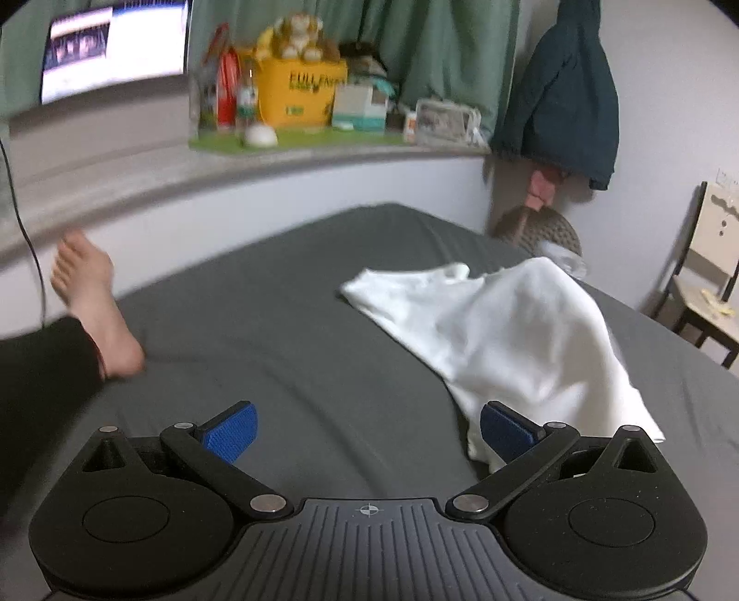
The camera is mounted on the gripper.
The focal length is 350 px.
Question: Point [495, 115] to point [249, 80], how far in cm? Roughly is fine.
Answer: Around 96 centimeters

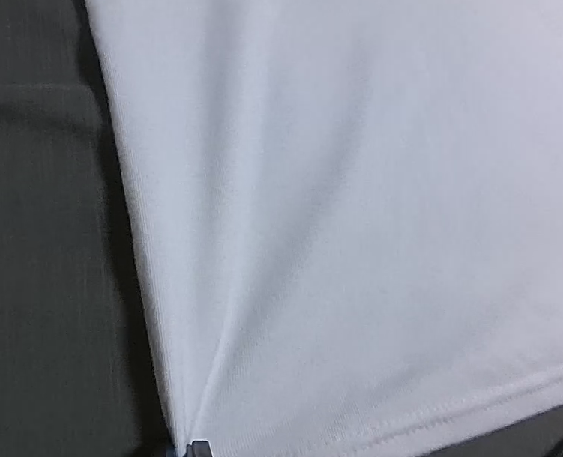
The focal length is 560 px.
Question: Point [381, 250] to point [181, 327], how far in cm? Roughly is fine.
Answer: Around 7 centimeters

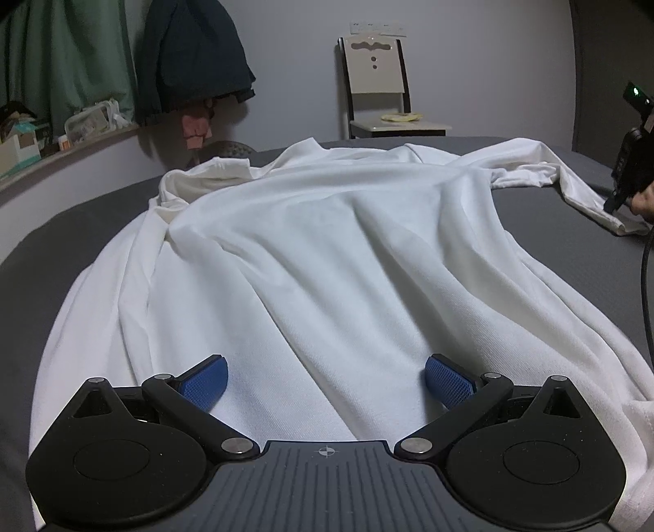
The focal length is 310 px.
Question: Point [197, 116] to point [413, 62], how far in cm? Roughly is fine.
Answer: Around 133 centimeters

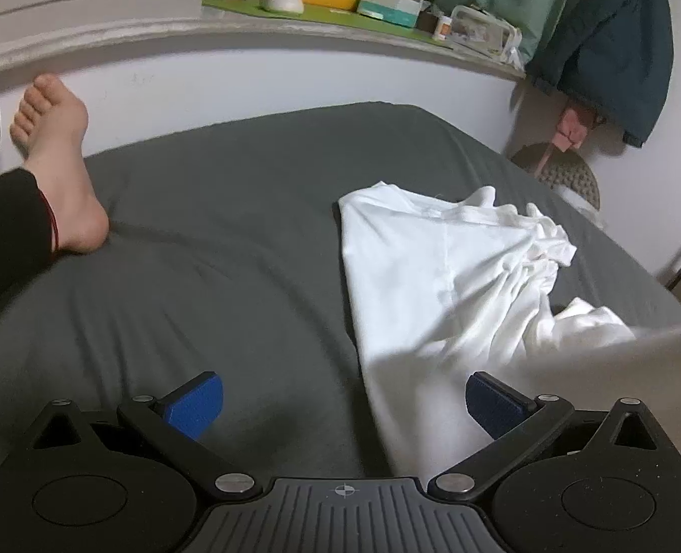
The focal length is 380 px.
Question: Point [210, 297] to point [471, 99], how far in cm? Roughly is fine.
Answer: Around 110 centimeters

